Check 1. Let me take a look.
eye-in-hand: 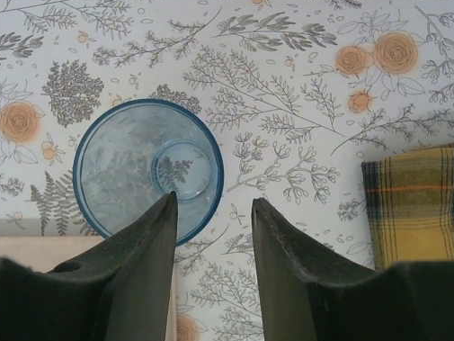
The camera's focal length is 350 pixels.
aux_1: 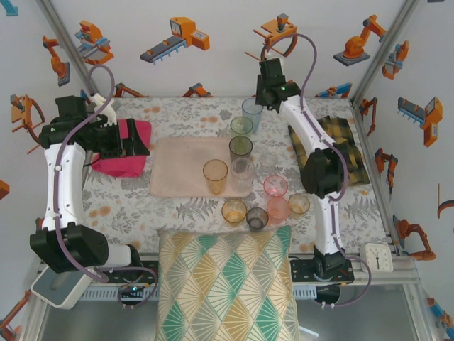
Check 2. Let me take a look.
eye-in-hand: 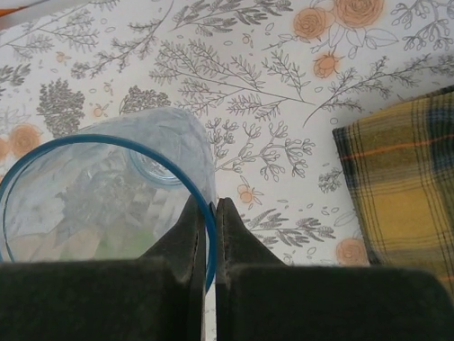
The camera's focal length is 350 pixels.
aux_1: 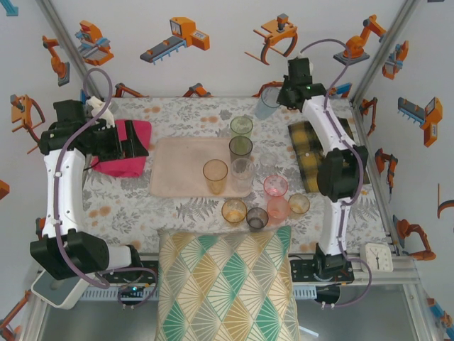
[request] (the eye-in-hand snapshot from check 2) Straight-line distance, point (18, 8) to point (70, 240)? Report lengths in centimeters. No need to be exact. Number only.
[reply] 35
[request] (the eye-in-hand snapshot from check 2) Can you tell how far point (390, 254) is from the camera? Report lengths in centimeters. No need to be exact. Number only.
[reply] 27
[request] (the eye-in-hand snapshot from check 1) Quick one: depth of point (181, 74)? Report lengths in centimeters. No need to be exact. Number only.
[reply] 33
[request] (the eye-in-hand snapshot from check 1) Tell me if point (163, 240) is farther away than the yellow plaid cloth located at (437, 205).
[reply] no
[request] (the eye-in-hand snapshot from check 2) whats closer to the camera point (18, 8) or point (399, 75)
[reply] point (399, 75)
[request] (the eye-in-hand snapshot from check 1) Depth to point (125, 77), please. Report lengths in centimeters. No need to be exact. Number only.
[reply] 33
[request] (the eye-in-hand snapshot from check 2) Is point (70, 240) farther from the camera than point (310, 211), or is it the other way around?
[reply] point (310, 211)
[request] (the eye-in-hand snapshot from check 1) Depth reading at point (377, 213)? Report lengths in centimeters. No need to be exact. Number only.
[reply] 30
